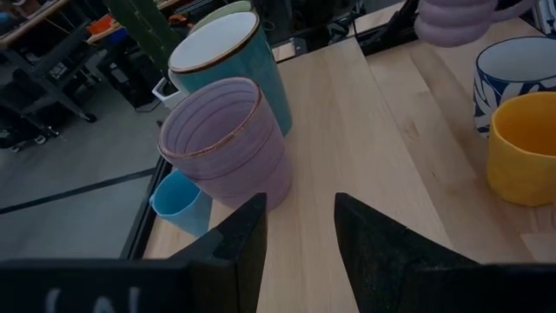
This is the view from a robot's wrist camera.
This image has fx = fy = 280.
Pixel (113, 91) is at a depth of 3.54 meters.
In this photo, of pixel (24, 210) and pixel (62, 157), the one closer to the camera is pixel (24, 210).
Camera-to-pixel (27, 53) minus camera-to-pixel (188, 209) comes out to 2.62 meters.
